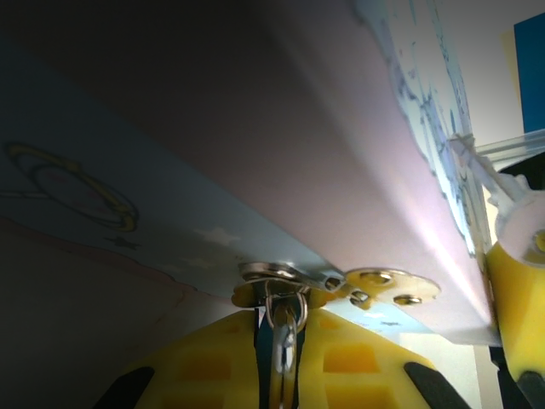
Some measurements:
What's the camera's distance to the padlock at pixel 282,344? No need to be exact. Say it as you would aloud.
sixty-seven millimetres
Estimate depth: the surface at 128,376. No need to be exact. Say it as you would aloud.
sixty millimetres
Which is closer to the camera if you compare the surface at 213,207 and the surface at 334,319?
the surface at 213,207
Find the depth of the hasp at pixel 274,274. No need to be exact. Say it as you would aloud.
sixty-five millimetres
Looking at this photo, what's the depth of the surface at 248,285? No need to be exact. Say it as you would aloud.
seventy-seven millimetres
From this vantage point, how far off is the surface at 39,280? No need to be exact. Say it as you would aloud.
sixty-nine millimetres
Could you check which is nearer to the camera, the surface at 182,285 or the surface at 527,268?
the surface at 527,268
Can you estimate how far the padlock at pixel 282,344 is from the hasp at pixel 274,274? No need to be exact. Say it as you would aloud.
fifteen millimetres
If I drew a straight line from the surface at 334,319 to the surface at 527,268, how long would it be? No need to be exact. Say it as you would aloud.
forty-three millimetres
